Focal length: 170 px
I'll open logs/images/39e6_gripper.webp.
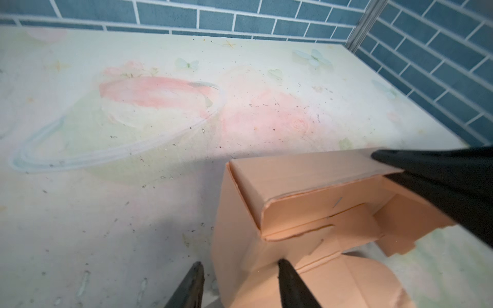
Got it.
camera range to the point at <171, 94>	273 mm
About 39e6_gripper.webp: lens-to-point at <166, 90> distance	274 mm
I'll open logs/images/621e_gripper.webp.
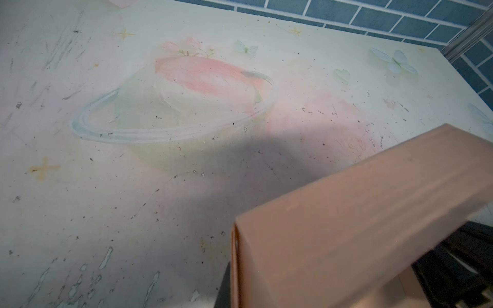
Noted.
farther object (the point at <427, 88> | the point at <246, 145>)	The point at <427, 88>
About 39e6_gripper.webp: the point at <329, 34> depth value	613 mm
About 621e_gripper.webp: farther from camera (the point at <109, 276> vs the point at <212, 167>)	The point at <212, 167>
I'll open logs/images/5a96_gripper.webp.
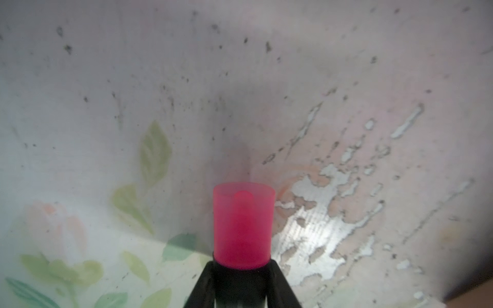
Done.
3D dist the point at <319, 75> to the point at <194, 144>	65 mm
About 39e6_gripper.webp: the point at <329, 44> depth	592 mm
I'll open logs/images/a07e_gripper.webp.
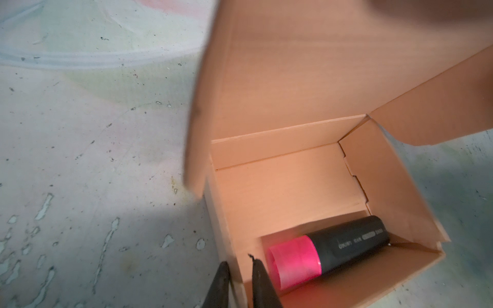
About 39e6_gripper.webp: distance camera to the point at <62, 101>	220 mm
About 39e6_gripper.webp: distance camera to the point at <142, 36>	343 mm
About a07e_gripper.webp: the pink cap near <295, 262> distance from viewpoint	118 mm
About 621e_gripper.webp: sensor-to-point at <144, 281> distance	147 mm
